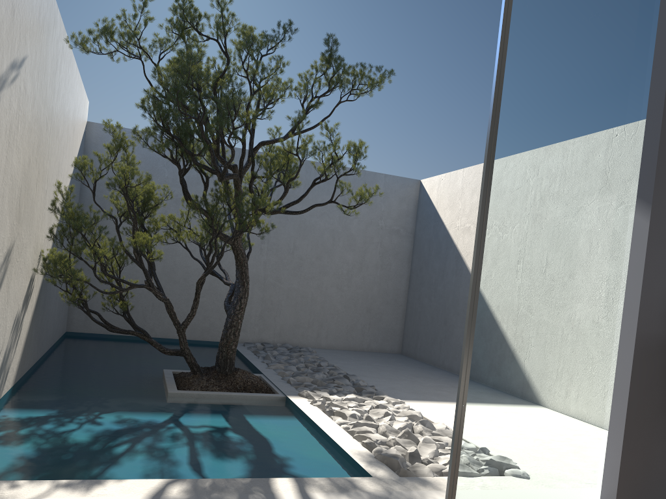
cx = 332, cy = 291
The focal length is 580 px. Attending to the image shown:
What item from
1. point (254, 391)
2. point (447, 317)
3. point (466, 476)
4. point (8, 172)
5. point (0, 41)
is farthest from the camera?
point (447, 317)

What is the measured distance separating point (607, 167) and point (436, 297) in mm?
5343

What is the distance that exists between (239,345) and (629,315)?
5.87m

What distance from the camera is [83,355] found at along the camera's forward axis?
619cm

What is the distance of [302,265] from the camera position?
27.8 feet

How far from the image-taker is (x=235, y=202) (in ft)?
16.7

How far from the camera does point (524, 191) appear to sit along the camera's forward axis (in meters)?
2.75

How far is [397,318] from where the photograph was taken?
29.6ft

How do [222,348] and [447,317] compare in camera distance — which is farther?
[447,317]

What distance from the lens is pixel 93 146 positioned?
24.6ft

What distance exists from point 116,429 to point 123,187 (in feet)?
6.03

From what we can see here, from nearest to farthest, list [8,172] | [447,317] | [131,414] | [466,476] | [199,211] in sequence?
[466,476]
[8,172]
[131,414]
[199,211]
[447,317]

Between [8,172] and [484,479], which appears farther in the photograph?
[8,172]

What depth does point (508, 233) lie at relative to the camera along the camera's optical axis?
8.96ft

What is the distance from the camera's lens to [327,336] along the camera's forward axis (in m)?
8.68

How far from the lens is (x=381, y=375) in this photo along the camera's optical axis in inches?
265

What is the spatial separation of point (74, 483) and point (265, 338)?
5.72 m

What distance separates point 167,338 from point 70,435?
177 inches

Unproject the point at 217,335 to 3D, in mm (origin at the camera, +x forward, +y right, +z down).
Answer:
(8150, -1635, 630)

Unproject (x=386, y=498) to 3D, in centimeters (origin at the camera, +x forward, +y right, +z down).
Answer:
(290, 27, 104)

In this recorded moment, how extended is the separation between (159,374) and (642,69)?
15.3ft

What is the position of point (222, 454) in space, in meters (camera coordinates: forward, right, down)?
(3.45, -0.66, 0.98)

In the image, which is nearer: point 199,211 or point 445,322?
point 199,211
